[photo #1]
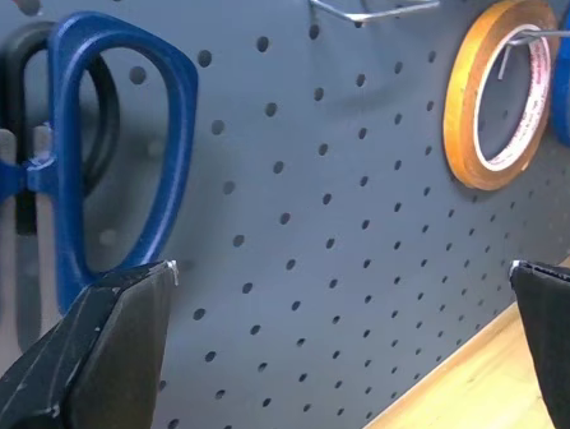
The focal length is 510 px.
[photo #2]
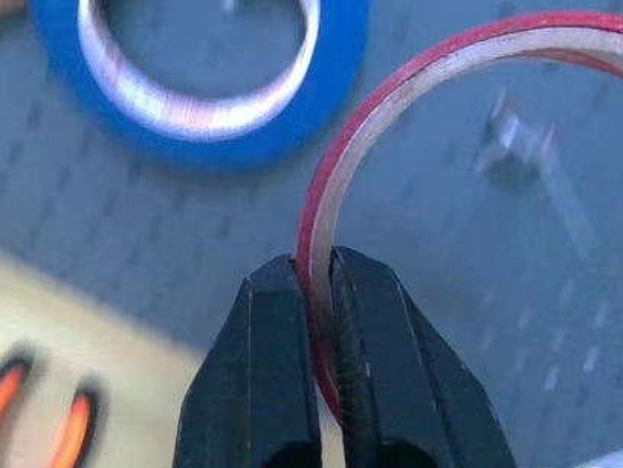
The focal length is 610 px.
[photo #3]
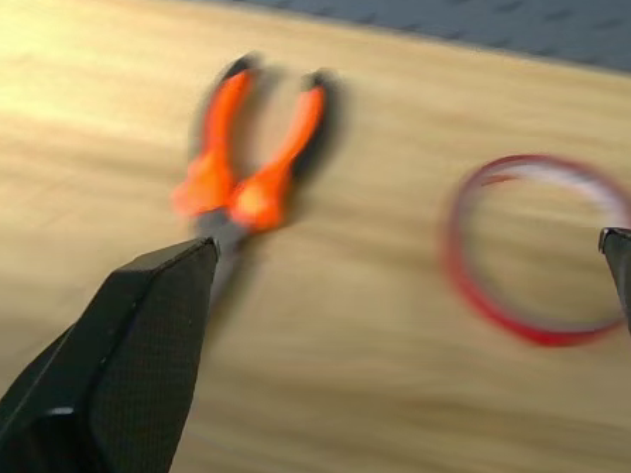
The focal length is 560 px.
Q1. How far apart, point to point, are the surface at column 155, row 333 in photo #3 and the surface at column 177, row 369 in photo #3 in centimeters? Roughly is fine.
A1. Straight-line distance, the surface at column 155, row 333 in photo #3 to the surface at column 177, row 369 in photo #3: 1 cm.

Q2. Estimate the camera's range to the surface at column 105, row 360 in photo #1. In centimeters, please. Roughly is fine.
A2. The surface at column 105, row 360 in photo #1 is at a depth of 7 cm.

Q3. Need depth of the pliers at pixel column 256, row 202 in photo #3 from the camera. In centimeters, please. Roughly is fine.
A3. The z-distance from the camera to the pliers at pixel column 256, row 202 in photo #3 is 23 cm.

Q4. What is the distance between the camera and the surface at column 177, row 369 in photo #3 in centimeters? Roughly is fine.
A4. From the lens, the surface at column 177, row 369 in photo #3 is about 9 cm away.

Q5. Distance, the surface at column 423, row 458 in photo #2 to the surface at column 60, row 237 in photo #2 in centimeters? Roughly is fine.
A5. The vector from the surface at column 423, row 458 in photo #2 to the surface at column 60, row 237 in photo #2 has a length of 25 cm.

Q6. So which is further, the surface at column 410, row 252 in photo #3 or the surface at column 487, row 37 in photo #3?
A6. Out of the surface at column 410, row 252 in photo #3 and the surface at column 487, row 37 in photo #3, the one further from the camera is the surface at column 487, row 37 in photo #3.

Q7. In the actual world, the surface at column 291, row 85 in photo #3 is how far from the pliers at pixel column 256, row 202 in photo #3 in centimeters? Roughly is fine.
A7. A string stretched from the surface at column 291, row 85 in photo #3 to the pliers at pixel column 256, row 202 in photo #3 would measure 9 cm.

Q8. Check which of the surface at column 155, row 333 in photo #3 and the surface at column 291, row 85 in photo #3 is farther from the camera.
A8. Out of the surface at column 155, row 333 in photo #3 and the surface at column 291, row 85 in photo #3, the one further from the camera is the surface at column 291, row 85 in photo #3.

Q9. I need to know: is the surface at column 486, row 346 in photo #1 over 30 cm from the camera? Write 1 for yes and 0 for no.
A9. 1

